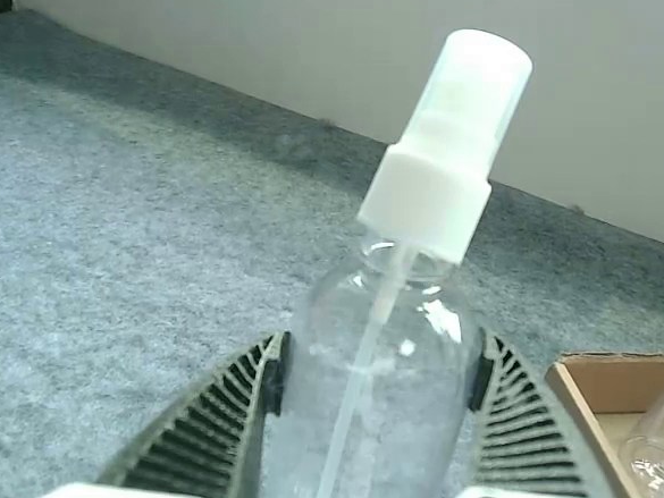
Question: depth from camera for point (414, 162)
Use mm. Use a full sentence.
Answer: From where the picture was taken, point (414, 162) is about 108 mm away.

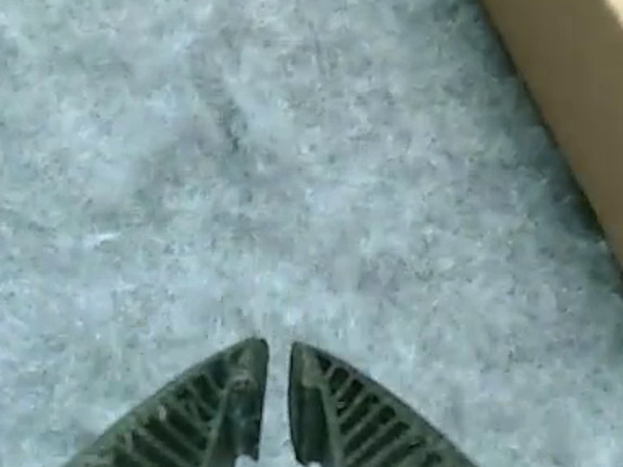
Question: depth from camera for point (293, 191)
Use mm. Use a full sentence.
Answer: From where the picture was taken, point (293, 191) is about 157 mm away.

